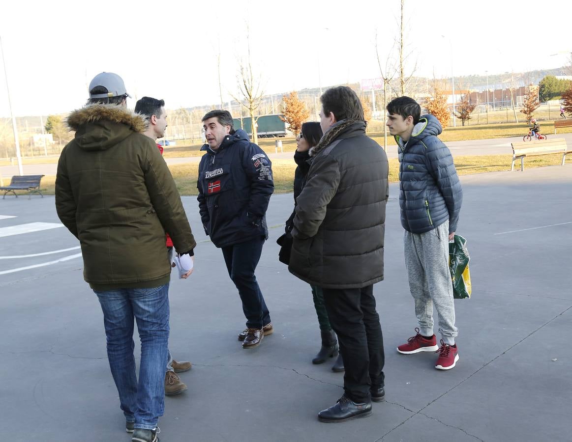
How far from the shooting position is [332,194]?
3092 millimetres

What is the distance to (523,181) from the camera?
503 inches

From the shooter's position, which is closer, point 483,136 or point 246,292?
point 246,292

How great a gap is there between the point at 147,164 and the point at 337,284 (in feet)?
4.09

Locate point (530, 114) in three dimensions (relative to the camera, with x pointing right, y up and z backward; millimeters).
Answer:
(20088, 8751, -45844)

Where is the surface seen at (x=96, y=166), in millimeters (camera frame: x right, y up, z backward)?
(-987, 283, -2906)

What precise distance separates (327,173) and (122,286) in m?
1.27

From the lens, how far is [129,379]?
3.28 meters

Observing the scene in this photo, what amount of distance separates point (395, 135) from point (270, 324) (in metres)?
1.91

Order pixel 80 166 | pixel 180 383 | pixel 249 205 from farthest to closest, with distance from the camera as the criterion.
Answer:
pixel 249 205, pixel 180 383, pixel 80 166

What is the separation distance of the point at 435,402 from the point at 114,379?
1909mm

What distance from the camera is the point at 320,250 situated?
3.24 meters

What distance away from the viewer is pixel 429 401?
338 centimetres

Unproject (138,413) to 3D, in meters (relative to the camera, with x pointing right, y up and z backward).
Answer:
(-0.82, -1.07, -3.11)

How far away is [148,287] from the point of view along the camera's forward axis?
304 centimetres

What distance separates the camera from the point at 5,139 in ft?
206

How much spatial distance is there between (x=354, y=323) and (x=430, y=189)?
46.7 inches

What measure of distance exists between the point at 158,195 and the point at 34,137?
256 feet

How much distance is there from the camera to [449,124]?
59.6 meters

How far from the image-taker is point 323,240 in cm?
322

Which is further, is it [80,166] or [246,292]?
[246,292]

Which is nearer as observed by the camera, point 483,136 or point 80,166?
point 80,166

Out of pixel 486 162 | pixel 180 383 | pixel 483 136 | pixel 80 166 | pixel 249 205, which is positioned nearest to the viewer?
pixel 80 166
